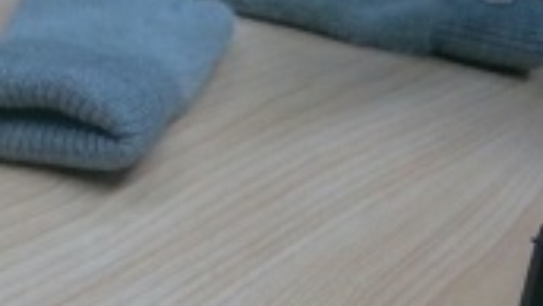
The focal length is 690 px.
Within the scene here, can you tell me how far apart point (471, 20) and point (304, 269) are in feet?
0.80

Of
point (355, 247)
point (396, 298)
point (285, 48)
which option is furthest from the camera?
point (285, 48)

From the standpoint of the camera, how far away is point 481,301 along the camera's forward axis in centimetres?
23.0

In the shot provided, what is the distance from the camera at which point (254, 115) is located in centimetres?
31.9

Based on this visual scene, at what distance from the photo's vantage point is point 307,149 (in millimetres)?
298

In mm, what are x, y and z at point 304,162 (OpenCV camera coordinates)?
(12, 4, 289)

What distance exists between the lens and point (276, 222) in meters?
0.25

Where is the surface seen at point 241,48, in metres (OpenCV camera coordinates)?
(-0.018, -0.056, 0.388)

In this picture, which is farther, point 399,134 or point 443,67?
point 443,67

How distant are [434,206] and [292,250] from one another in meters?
0.07

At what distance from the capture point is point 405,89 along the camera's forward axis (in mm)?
379

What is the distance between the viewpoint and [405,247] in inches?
9.81

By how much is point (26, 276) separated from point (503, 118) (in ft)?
0.84

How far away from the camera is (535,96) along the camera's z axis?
0.40 m

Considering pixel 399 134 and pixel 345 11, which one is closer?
pixel 399 134

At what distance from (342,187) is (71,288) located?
0.401 ft

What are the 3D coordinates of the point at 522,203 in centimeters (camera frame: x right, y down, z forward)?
(9.4, 2.1, 29.3)

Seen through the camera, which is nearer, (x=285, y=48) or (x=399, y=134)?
(x=399, y=134)

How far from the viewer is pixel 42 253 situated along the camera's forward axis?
0.20 meters

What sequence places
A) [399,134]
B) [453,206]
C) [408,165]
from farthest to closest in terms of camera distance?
[399,134] > [408,165] > [453,206]

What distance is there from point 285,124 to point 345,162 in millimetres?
36

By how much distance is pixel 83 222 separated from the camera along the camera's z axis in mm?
222

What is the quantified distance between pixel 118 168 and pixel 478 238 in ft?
0.43
